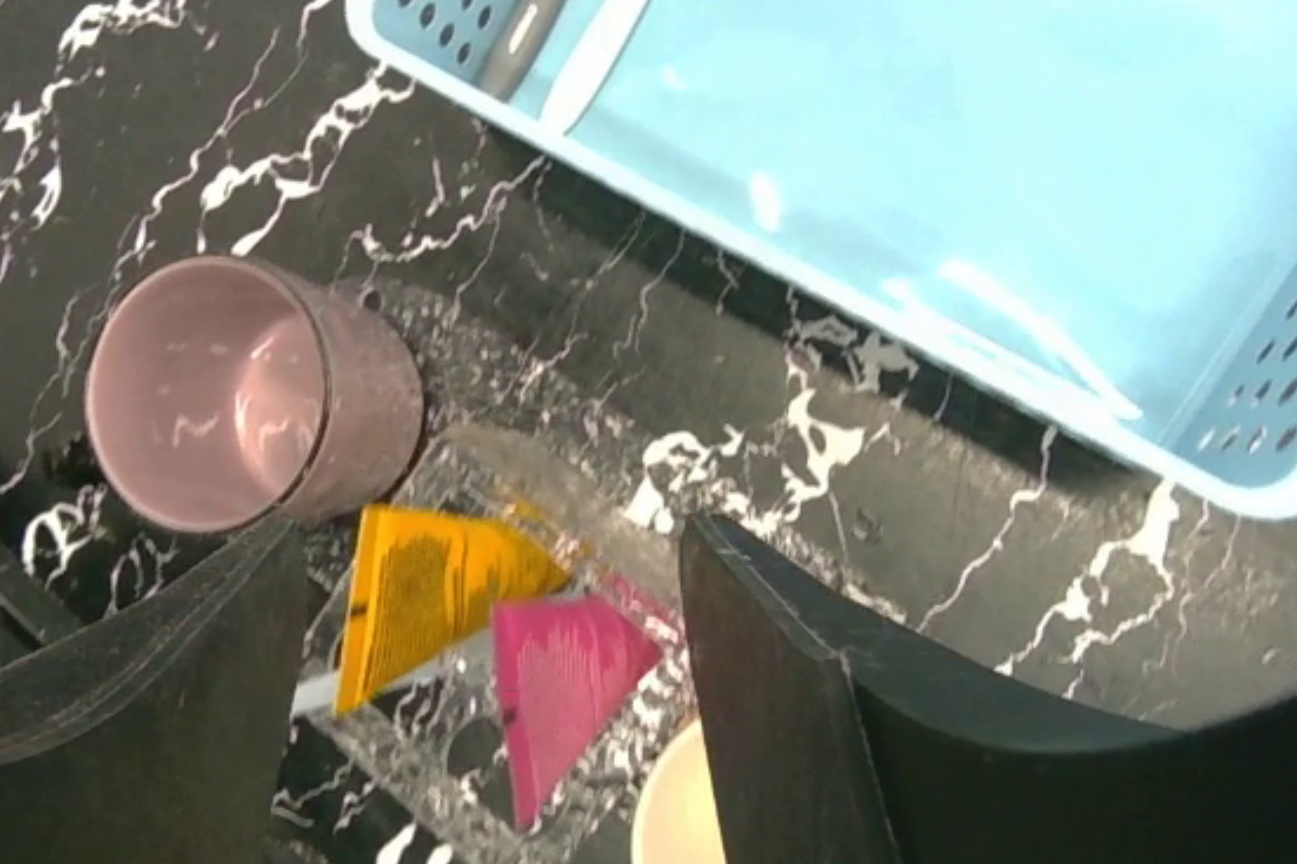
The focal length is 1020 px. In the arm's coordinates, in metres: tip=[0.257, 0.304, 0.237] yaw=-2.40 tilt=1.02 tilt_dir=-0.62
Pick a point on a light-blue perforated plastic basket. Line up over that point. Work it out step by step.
Light-blue perforated plastic basket: at (1058, 78)
Where the gripper would land: (678, 516)
Error right in the image ≈ 0.128 m
Error up in the image ≈ 0.139 m
Image right, in the arm's axes = (cos(yaw), sin(yaw)) = (cos(-2.40), sin(-2.40)) = (-0.737, -0.675)
Image up, in the arm's axes = (-sin(yaw), cos(yaw)) = (0.675, -0.737)
Move = error right · image right + error up · image up = 0.128 · (-0.737, -0.675) + 0.139 · (0.675, -0.737) = (-0.001, -0.189) m
Goal = tip + move = (0.257, 0.304) + (-0.001, -0.189) = (0.256, 0.115) m
Distance to move = √((-0.001)² + (-0.189)²) = 0.189 m
Lined up already (within 0.02 m)? 0.189 ≥ 0.02, so no
